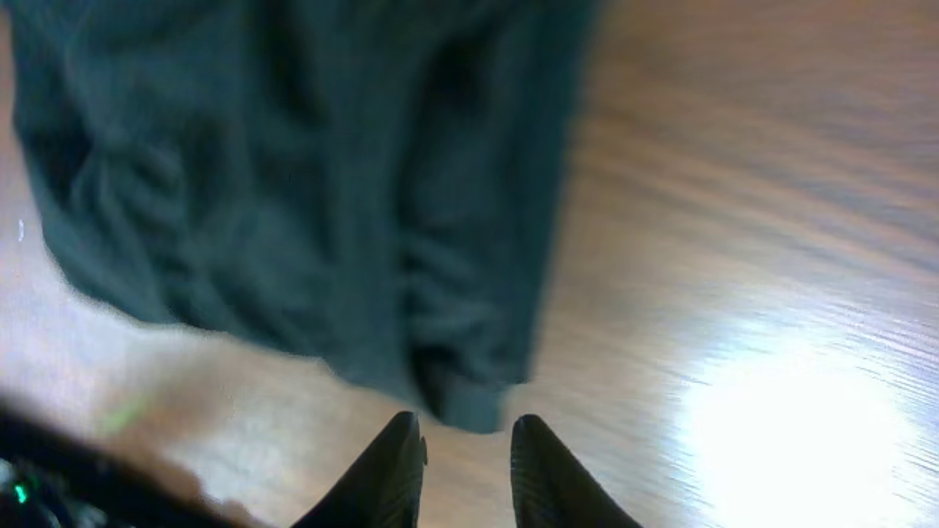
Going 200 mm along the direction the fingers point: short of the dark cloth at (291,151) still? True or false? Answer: False.
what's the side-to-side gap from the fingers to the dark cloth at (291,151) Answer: 78 mm left.
